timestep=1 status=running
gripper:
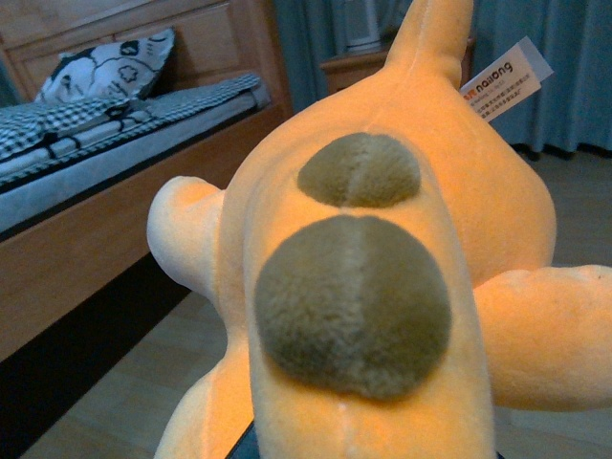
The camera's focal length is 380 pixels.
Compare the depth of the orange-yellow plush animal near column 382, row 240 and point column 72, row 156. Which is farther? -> point column 72, row 156
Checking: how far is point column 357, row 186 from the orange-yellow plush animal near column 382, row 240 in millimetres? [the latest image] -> 10 millimetres
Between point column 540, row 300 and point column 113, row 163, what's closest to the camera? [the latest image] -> point column 540, row 300
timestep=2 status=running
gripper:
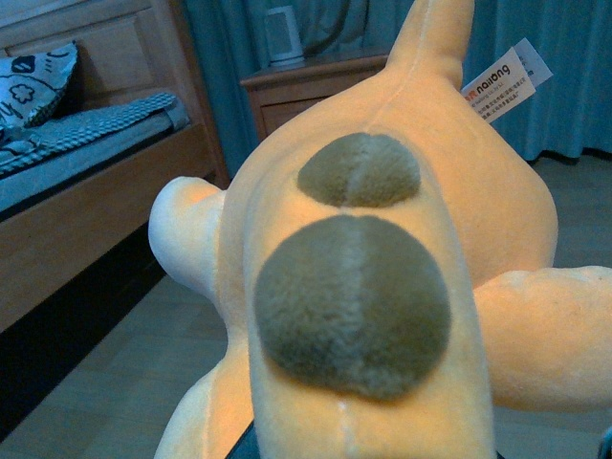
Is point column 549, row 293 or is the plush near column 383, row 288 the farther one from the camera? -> point column 549, row 293
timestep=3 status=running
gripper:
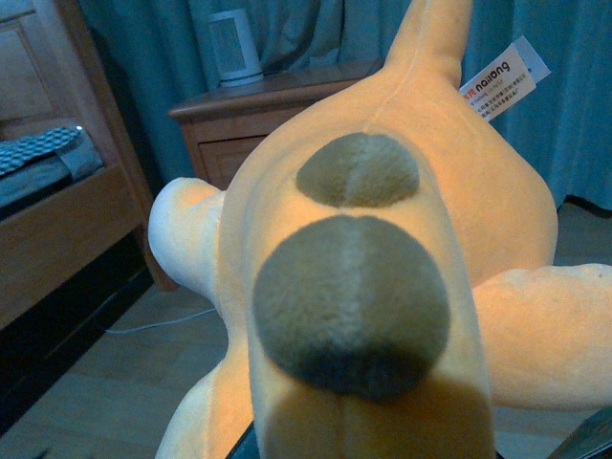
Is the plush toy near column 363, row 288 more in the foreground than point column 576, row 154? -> yes
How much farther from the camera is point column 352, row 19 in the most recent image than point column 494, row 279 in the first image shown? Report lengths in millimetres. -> 849 millimetres
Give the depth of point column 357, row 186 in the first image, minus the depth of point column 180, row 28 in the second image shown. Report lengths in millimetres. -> -1004 millimetres
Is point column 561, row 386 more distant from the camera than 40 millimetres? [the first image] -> yes
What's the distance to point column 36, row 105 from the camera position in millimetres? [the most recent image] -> 906 millimetres
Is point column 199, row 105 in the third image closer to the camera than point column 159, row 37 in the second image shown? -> yes
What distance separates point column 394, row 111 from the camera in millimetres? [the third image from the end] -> 126 millimetres
